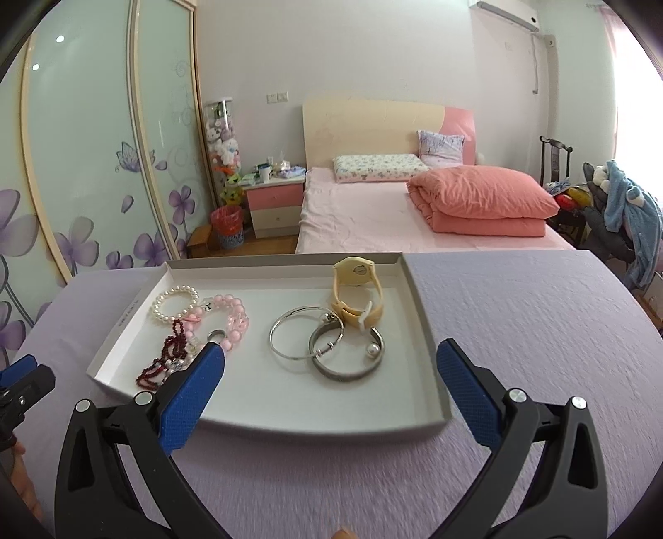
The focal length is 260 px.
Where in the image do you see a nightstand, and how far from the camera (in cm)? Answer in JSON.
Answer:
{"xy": [274, 203], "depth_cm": 184.5}

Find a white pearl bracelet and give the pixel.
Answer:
(175,304)

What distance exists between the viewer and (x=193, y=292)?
11.49 inches

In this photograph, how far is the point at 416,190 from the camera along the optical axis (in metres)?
1.33

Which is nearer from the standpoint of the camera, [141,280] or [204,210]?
[141,280]

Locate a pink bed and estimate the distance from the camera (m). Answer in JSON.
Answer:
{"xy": [373, 216], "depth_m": 1.197}

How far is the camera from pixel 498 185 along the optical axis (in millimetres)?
911

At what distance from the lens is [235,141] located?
5.763 feet

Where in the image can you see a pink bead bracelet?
(232, 319)

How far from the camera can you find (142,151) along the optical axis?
3.489 ft

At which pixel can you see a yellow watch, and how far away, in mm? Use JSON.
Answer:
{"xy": [356, 294], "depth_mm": 285}

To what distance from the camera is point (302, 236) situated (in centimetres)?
109.1

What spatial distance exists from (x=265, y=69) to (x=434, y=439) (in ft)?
7.53

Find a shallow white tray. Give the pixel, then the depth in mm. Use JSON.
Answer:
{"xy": [415, 309], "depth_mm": 235}

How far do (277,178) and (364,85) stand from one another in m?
1.04

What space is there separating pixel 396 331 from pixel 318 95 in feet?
6.74

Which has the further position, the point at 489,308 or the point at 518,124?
the point at 518,124

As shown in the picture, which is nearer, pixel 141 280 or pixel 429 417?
pixel 429 417

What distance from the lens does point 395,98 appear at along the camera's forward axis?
1.70 metres

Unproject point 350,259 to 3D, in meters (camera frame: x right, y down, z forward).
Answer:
(0.021, -0.010, 0.274)

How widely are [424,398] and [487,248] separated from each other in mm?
957

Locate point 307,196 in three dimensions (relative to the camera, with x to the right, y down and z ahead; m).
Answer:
(-0.140, -0.439, 1.491)

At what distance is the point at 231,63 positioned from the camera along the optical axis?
4.817 ft
